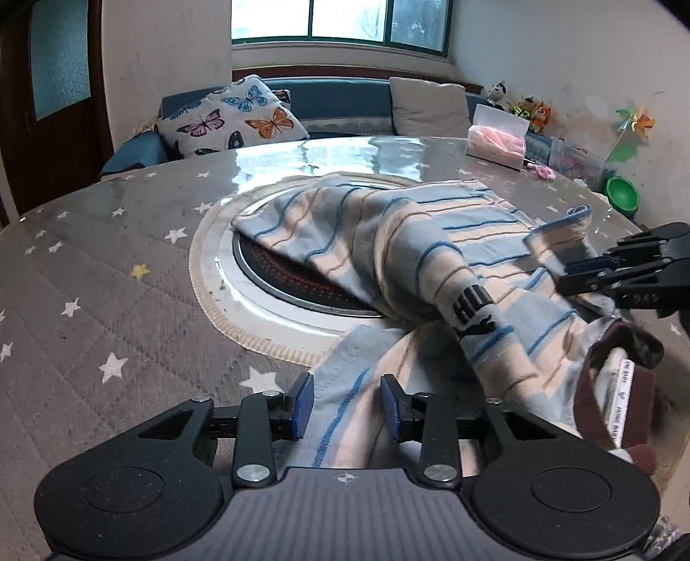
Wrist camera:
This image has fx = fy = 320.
The butterfly cushion at (229, 121) or the spot at pixel (276, 220), farther from camera?
the butterfly cushion at (229, 121)
Let me check the distance from the spot at pixel (282, 289) to the butterfly cushion at (229, 121).
about 140.6cm
How far is the grey star-patterned table at (86, 276) from me, looking through this camera?
about 23.6cm
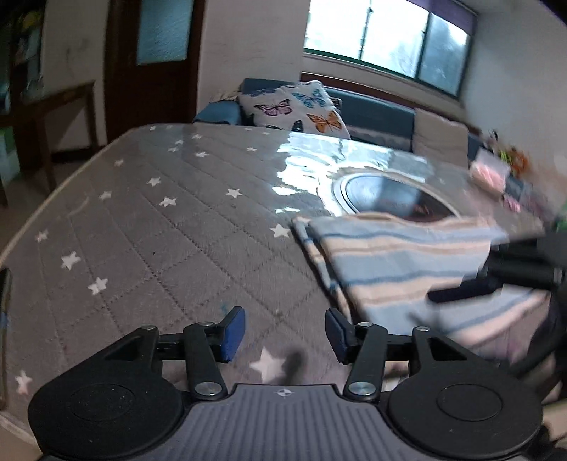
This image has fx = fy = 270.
The spot at pixel (110, 339) or the folded striped cloth at (397, 270), farther from camera?
the folded striped cloth at (397, 270)
Let me check the distance from the folded striped cloth at (397, 270) to the star-patterned tabletop at (149, 227).
about 27.0cm
How far is the star-patterned tabletop at (149, 227) from me, looking through this camera?
about 26.7cm
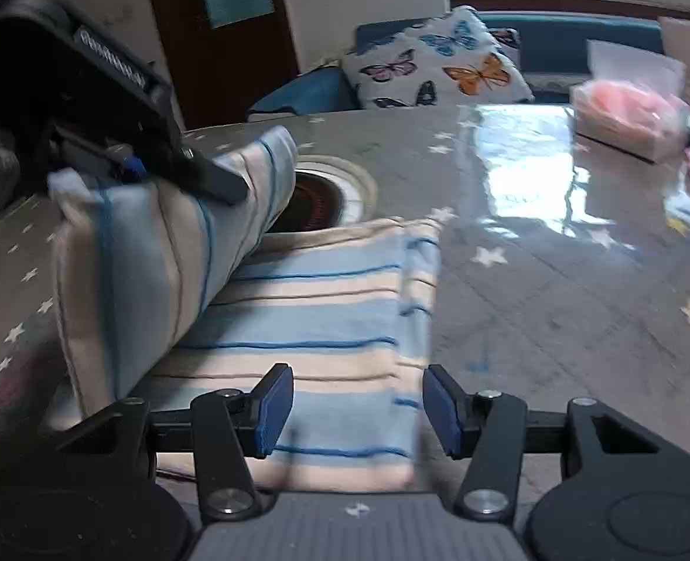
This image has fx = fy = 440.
The round dark burner at (320, 203) or the cloth at (311, 314), farther from camera?
the round dark burner
Let me check the distance from the cloth at (311, 314) to the round dark burner at (320, 203).
about 17.6cm
How far is the butterfly pillow at (434, 65) from me, looking through this camera?
about 144.2cm
